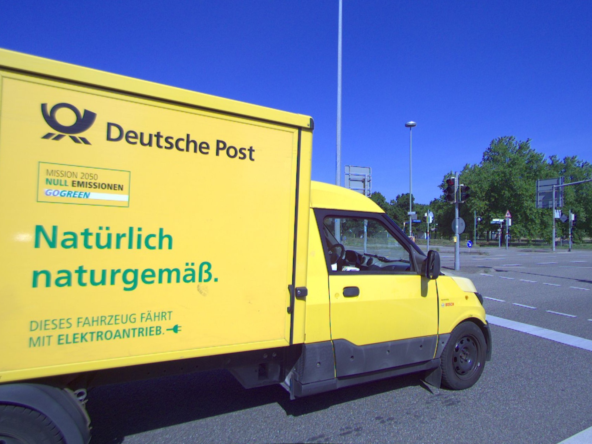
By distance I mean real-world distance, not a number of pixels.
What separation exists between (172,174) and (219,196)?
306 millimetres

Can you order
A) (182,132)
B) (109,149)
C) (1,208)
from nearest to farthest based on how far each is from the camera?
1. (1,208)
2. (109,149)
3. (182,132)

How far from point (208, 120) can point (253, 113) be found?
10.9 inches

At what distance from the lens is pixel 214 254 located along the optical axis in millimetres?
2176

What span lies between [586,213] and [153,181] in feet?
240

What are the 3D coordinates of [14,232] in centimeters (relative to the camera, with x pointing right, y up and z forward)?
(-132, -5, 174)

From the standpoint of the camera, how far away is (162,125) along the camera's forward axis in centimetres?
206

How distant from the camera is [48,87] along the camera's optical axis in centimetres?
181

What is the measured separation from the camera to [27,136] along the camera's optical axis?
5.88 feet

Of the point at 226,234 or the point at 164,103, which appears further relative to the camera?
the point at 226,234

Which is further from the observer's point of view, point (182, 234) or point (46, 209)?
point (182, 234)

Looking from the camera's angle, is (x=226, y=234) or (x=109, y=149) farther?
(x=226, y=234)

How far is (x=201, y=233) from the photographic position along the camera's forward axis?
7.11 ft

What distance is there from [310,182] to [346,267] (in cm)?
97

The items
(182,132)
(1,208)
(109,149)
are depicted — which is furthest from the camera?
(182,132)

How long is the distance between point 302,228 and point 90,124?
1413 mm

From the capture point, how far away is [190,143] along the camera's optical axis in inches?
83.2

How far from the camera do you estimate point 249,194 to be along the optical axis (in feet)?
7.60

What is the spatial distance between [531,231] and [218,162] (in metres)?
59.4

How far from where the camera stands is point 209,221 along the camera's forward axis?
2176 millimetres

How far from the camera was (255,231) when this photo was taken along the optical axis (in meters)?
2.33

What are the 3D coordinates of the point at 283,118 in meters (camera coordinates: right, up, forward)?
(-0.08, 0.64, 2.35)

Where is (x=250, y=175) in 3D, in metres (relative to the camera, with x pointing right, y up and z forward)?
(-0.29, 0.28, 2.29)
